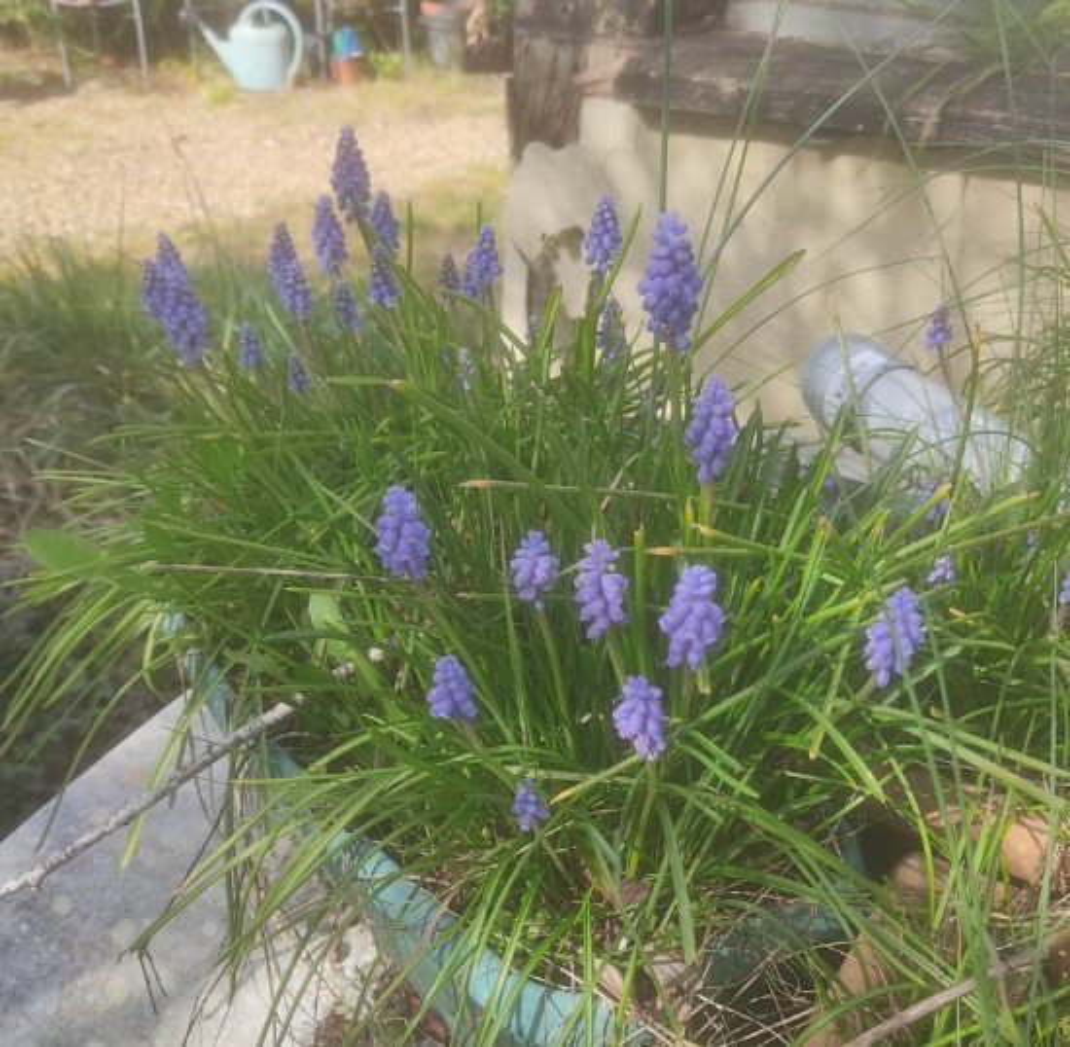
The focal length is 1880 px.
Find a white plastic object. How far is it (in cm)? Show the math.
Position in the image: (907, 411)
Opposite edges: (806, 359), (1020, 471)
Size in pixels = sqrt((1020 - 806)^2 + (471 - 359)^2) = 242 px
Real size: about 13.9 cm
Depth = focal length * real size / size in pixels = 1880 * 13.9 / 242 = 108.0 cm
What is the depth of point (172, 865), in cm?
105.5
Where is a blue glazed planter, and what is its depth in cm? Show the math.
Position in the image: (487, 970)
Opposite edges: (213, 713), (837, 940)
Size in pixels = sqrt((837 - 213)^2 + (940 - 713)^2) = 664 px
Real size: about 28.2 cm
Depth = focal length * real size / size in pixels = 1880 * 28.2 / 664 = 79.8 cm
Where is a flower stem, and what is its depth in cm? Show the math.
Position in the image: (557, 680)
Opposite edges: (541, 608), (574, 758)
Size in pixels = sqrt((574 - 541)^2 + (758 - 608)^2) = 154 px
Real size: about 6.7 cm
Depth = focal length * real size / size in pixels = 1880 * 6.7 / 154 = 81.8 cm
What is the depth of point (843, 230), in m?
1.416
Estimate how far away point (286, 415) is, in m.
0.972
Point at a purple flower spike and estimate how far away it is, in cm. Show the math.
Position in the image: (670, 283)
Opposite edges: (670, 213), (676, 347)
Size in pixels = sqrt((676 - 670)^2 + (347 - 213)^2) = 134 px
Real size: about 5.2 cm
Depth = focal length * real size / size in pixels = 1880 * 5.2 / 134 = 73.0 cm
